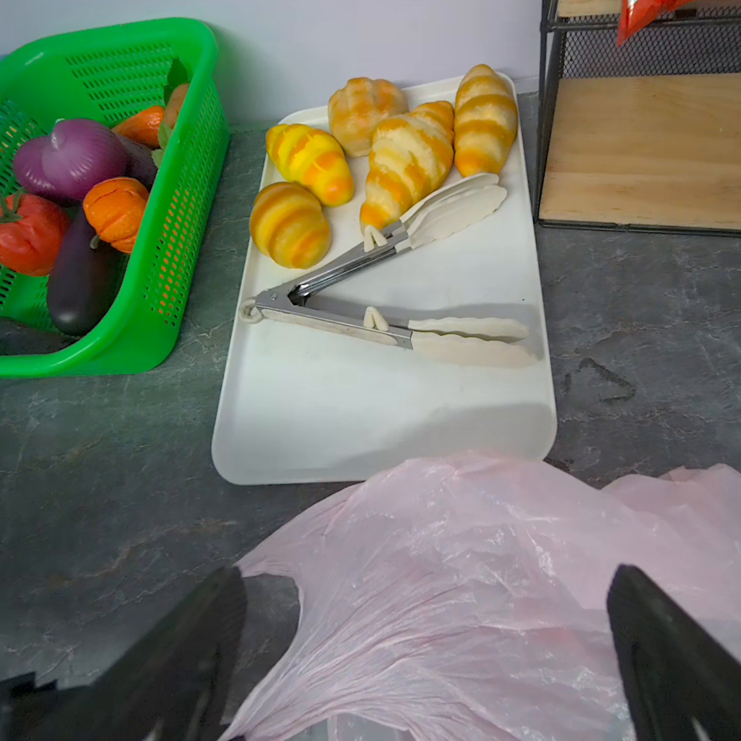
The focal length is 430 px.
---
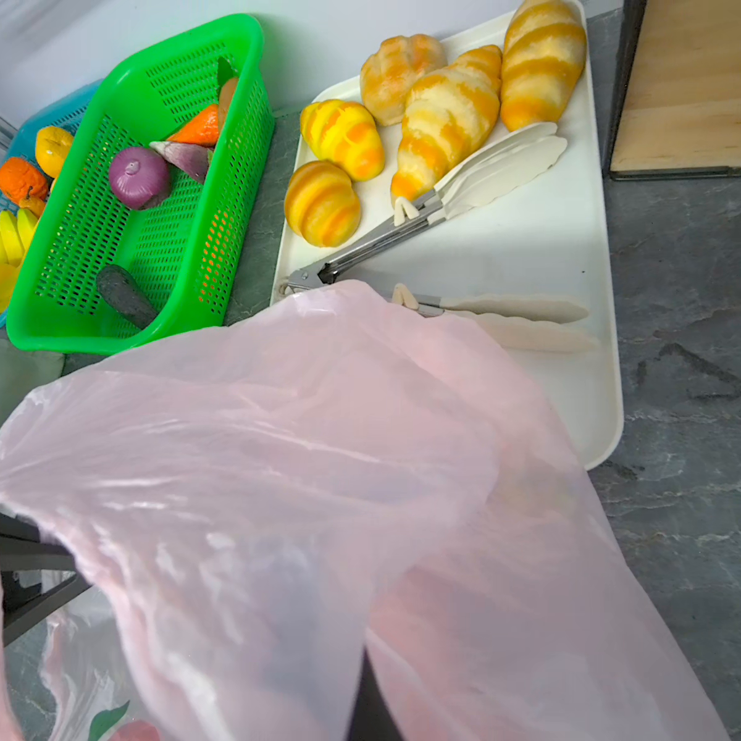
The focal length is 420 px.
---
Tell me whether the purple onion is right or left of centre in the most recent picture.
left
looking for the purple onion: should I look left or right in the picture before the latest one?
left
